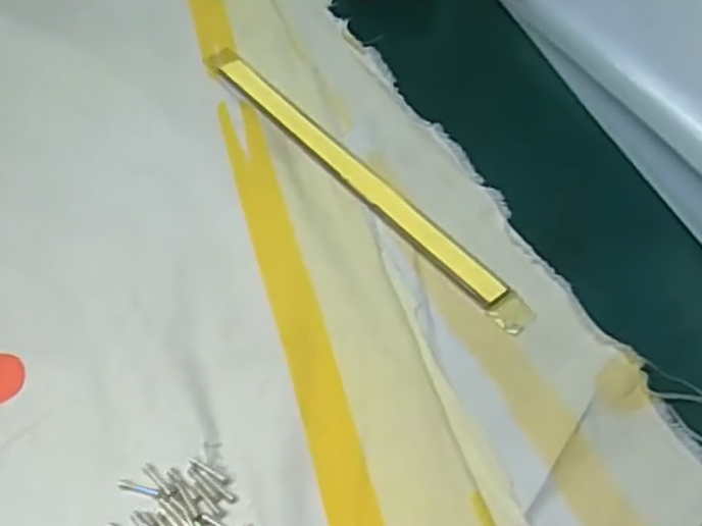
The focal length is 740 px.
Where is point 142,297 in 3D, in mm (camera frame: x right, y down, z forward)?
(-82, 13, 291)

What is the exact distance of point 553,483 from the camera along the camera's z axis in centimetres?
24.7

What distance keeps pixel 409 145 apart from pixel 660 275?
0.120m

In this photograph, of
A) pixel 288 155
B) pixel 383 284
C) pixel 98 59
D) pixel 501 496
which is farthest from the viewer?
pixel 98 59

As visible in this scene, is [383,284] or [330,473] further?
[383,284]

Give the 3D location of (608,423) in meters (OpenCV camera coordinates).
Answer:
(0.089, 0.056, 0.257)

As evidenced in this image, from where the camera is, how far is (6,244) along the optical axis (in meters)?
0.309

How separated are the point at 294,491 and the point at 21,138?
21.0 centimetres

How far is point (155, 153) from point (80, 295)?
7.7cm

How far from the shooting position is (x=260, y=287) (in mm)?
292

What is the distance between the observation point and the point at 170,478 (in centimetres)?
25.0

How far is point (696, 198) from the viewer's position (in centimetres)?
31.0

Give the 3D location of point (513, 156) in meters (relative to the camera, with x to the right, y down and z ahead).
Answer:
(0.073, -0.048, 0.331)

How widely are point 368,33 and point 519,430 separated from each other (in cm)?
22.0

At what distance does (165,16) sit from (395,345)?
0.743ft

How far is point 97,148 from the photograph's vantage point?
337 millimetres

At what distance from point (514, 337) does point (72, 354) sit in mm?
166

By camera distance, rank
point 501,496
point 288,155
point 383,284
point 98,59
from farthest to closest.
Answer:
point 98,59
point 288,155
point 383,284
point 501,496

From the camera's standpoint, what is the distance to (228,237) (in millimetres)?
307

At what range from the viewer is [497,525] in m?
0.237

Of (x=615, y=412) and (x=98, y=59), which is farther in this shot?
(x=98, y=59)

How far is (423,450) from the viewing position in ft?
0.830
